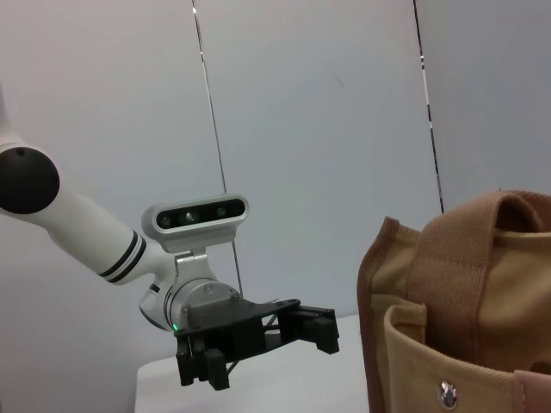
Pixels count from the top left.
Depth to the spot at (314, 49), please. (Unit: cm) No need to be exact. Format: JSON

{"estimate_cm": 94}

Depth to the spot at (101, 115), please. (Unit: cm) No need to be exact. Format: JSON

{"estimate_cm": 86}

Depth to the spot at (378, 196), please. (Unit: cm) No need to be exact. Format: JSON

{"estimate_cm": 99}

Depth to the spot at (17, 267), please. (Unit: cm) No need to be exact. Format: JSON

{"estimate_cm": 83}

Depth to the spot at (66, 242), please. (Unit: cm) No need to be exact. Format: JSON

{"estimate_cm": 53}

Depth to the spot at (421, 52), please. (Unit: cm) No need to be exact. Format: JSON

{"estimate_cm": 99}

